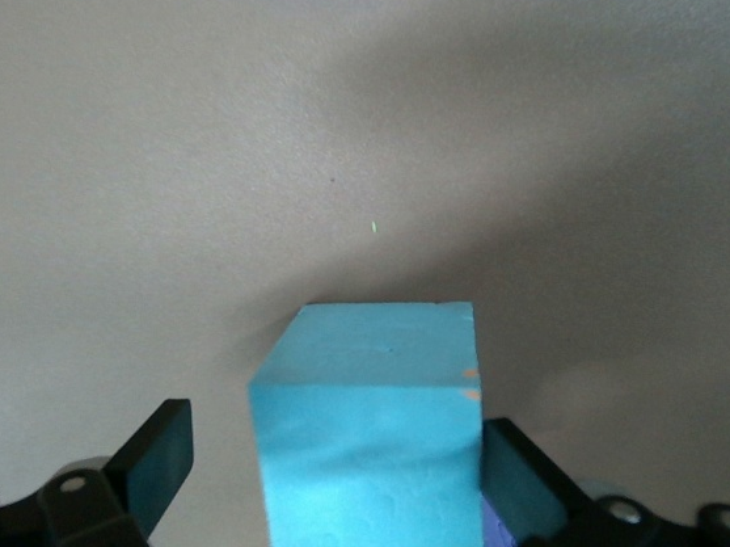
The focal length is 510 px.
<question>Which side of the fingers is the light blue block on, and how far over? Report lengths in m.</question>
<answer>Right 0.008 m</answer>
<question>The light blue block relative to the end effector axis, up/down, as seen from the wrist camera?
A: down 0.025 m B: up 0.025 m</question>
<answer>B</answer>
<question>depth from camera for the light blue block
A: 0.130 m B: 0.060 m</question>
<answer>A</answer>
